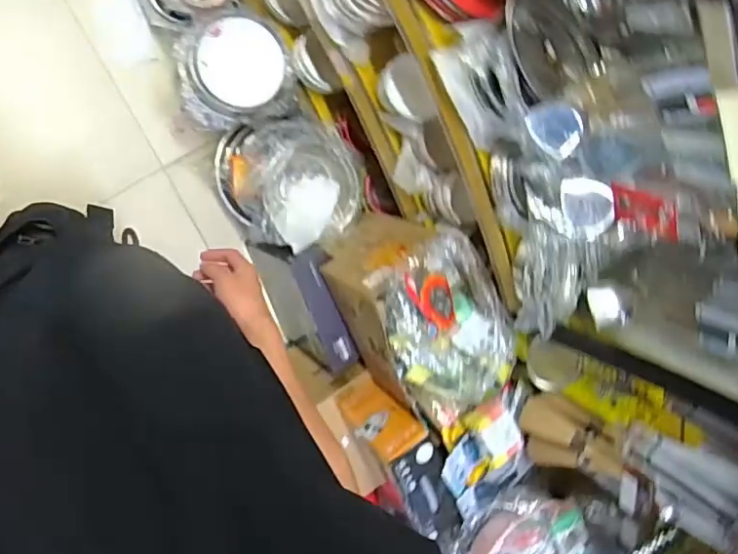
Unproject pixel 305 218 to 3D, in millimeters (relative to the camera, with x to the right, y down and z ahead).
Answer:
(-140, -129, 1335)

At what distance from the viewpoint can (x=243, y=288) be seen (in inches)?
25.75

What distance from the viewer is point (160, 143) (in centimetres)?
135.5

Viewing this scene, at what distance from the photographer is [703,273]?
0.836 meters

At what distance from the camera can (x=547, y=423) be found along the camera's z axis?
1144mm

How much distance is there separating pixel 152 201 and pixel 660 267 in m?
1.089

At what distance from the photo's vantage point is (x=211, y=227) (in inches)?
55.52

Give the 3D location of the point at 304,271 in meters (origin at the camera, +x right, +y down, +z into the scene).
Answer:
(-0.140, -0.011, 1.291)

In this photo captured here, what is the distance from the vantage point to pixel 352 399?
52.67 inches

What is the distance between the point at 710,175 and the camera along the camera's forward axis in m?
0.698

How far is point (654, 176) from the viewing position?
31.76 inches

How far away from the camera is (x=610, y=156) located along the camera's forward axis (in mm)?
847

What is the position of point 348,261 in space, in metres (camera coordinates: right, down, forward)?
(-0.043, -0.031, 1.272)
